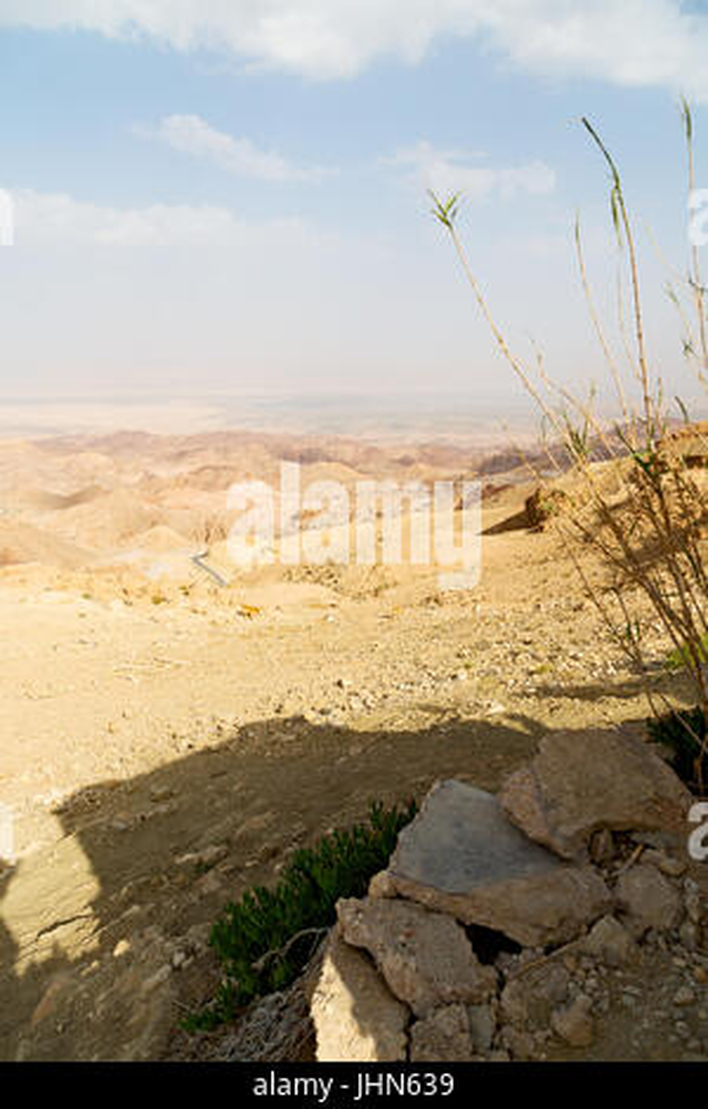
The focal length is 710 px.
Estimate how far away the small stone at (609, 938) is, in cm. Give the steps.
Edges: (590, 928), (632, 958)
Physical size: about 15.2 cm
Size in pixels = sqrt((632 - 590)^2 + (958 - 928)^2) = 52 px
Distance from the camera = focal length * physical size / size in pixels = 710 * 15.2 / 52 = 207.5 cm
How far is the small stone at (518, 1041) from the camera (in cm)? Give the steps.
Edges: (515, 1028), (515, 1061)
Physical size: about 8.9 cm
Size in pixels = 1061 - 1028 = 33 px
Distance from the camera = focal length * physical size / size in pixels = 710 * 8.9 / 33 = 191.5 cm
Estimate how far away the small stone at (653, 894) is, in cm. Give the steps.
Edges: (645, 864), (645, 933)
Physical size: about 21.4 cm
Size in pixels = 933 - 864 = 69 px
Distance from the camera = focal length * physical size / size in pixels = 710 * 21.4 / 69 = 220.2 cm
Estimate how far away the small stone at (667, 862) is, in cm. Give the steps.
Edges: (644, 852), (685, 874)
Physical size: about 15.3 cm
Size in pixels = sqrt((685 - 644)^2 + (874 - 852)^2) = 47 px
Distance from the camera = focal length * physical size / size in pixels = 710 * 15.3 / 47 = 231.1 cm
